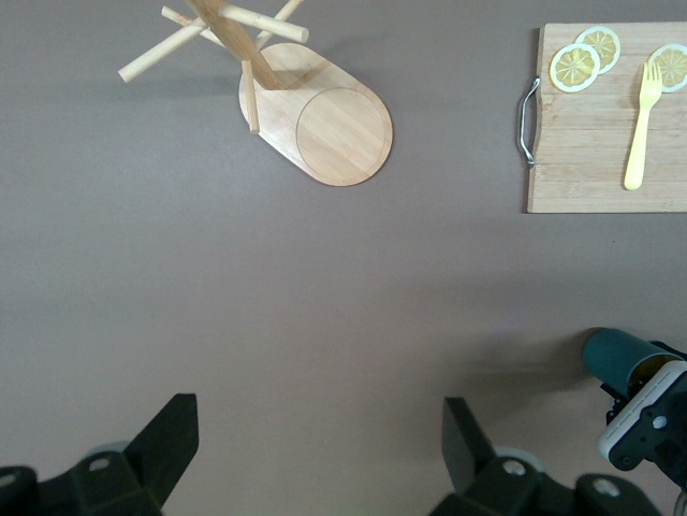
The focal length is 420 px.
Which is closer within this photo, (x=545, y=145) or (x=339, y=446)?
(x=545, y=145)

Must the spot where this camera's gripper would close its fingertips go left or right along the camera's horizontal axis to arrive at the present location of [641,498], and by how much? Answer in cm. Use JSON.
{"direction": "right", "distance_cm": 7.7}

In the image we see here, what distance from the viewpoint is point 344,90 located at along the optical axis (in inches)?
21.63

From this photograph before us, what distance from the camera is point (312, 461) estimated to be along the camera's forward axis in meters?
0.65

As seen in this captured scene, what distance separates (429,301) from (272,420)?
303 mm

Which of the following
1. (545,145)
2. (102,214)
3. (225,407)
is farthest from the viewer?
(225,407)

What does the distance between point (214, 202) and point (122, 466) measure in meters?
0.51

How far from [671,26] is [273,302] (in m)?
0.63

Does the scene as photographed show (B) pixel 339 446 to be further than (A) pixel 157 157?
Yes

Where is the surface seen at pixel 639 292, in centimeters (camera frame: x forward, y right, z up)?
(60.1, 42.6, -4.4)

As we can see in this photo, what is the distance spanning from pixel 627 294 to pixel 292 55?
1.896ft

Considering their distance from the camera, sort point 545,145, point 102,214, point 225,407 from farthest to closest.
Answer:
point 225,407, point 102,214, point 545,145

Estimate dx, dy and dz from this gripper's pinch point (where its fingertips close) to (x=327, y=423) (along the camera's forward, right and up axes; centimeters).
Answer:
(47.6, -1.9, -18.4)

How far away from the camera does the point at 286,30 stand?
0.961 ft

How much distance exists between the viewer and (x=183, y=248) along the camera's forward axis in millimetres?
595

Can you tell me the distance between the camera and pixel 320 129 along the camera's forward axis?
558 mm

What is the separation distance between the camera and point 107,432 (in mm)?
646

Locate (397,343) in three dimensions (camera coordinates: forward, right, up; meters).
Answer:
(0.617, 0.075, -0.119)

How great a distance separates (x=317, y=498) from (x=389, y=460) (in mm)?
133

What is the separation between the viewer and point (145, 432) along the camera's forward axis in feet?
0.40

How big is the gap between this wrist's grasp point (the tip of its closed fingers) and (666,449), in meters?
0.43

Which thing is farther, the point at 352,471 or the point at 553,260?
the point at 352,471

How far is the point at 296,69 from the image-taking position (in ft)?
1.79

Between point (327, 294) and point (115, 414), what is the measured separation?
15.11 inches

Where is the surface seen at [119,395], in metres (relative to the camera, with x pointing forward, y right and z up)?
(0.634, -0.349, -0.203)

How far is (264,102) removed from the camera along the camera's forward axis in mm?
553

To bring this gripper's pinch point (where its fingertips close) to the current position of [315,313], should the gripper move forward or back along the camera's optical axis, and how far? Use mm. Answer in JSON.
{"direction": "forward", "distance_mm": 446}
